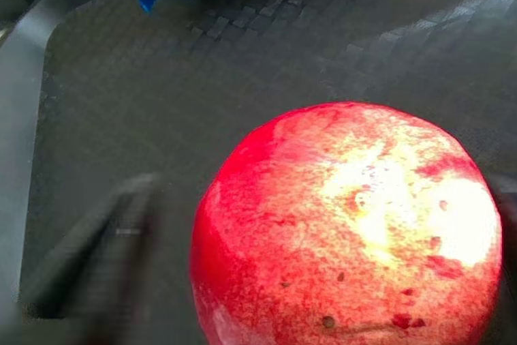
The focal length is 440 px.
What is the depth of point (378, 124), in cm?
9.6
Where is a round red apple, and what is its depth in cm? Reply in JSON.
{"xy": [345, 268], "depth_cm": 8.2}
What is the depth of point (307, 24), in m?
0.201
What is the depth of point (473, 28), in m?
0.172
